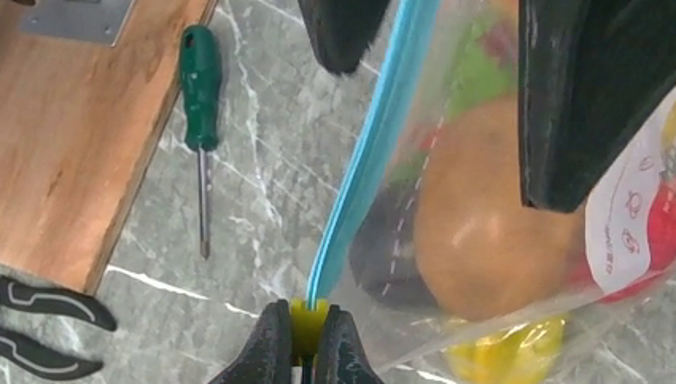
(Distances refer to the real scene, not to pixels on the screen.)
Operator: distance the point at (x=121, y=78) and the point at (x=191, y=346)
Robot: 20.1 centimetres
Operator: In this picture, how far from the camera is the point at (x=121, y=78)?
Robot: 49.2 centimetres
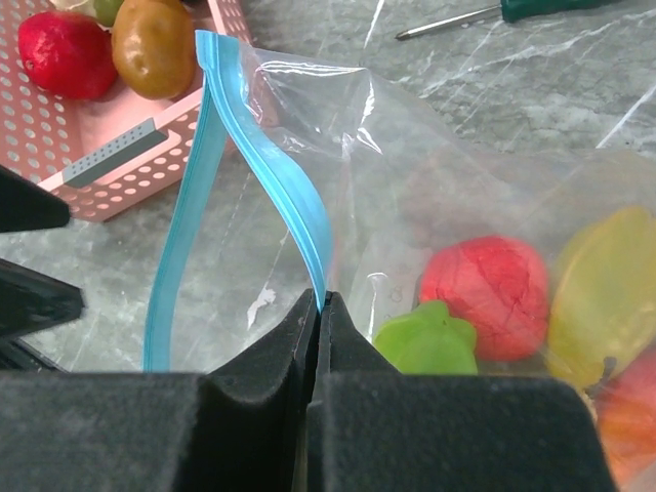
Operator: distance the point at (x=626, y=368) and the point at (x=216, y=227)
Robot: 28.2 centimetres
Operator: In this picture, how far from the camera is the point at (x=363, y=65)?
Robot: 33.3 centimetres
